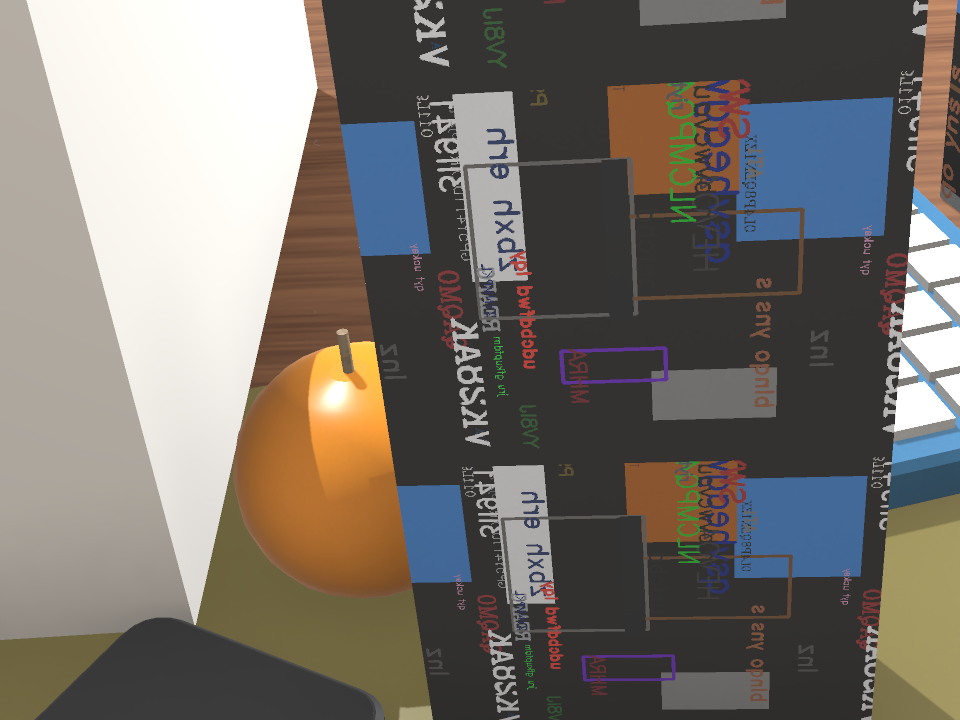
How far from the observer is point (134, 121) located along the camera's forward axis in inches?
12.91

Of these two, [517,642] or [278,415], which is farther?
[278,415]

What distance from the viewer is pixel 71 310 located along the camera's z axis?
30.0 cm

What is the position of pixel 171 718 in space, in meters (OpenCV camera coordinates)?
(-0.064, 0.074, 0.315)

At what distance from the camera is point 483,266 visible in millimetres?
239

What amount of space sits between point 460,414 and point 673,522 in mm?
43

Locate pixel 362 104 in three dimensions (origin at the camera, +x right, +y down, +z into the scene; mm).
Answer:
(-17, -38, 225)

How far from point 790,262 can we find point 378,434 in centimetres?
11.4

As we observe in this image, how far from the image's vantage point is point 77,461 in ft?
1.05

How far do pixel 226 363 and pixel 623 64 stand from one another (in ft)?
0.68

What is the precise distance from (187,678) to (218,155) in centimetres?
15.0

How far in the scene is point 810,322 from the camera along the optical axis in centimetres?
24.0

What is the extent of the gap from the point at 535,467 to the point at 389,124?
0.223 feet

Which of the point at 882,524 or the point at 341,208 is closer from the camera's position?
the point at 882,524

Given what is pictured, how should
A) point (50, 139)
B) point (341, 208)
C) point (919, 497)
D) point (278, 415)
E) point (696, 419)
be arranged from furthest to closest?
point (341, 208)
point (919, 497)
point (278, 415)
point (50, 139)
point (696, 419)

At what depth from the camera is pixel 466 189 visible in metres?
0.23

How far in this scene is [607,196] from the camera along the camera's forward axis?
0.756ft

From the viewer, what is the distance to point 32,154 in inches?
11.06

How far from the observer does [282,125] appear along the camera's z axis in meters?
0.51

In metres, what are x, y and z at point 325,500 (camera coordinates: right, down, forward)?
(-0.032, 0.030, 0.319)

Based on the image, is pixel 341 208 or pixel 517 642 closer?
pixel 517 642

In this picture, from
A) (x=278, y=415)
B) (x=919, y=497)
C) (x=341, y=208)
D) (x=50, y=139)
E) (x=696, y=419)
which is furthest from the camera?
(x=341, y=208)

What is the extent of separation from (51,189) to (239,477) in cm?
8.1
